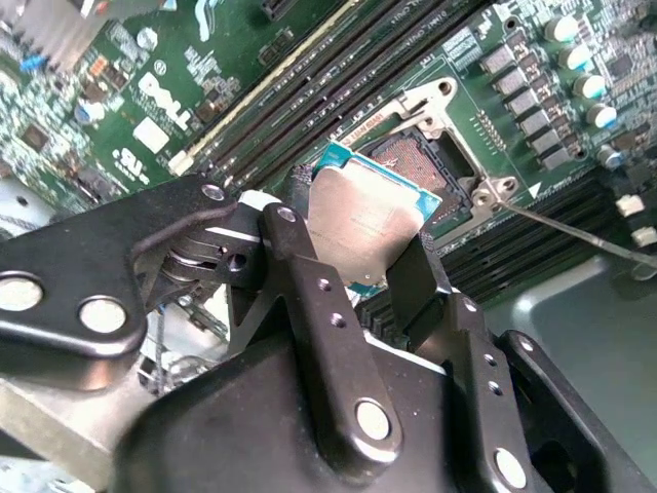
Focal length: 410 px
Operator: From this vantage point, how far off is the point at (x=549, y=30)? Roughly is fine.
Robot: 151 mm
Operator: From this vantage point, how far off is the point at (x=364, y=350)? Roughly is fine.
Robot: 74 mm
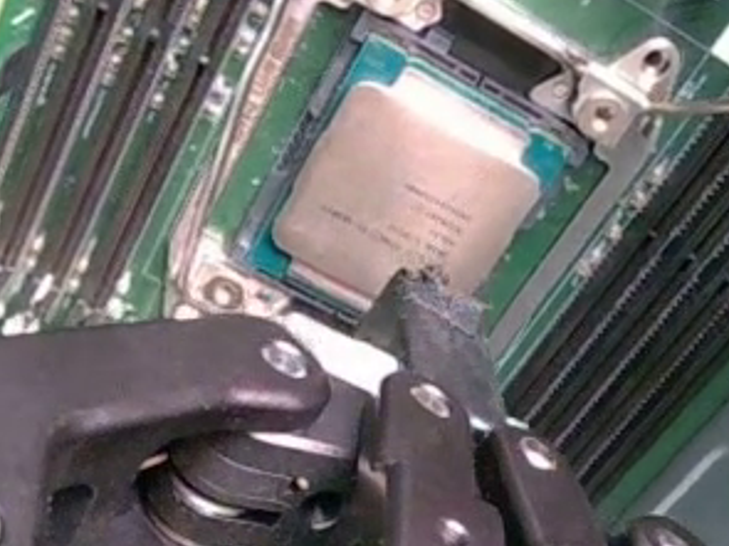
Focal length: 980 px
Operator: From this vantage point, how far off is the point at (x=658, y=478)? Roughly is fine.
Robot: 235 mm
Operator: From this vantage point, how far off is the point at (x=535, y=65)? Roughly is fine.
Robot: 192 mm
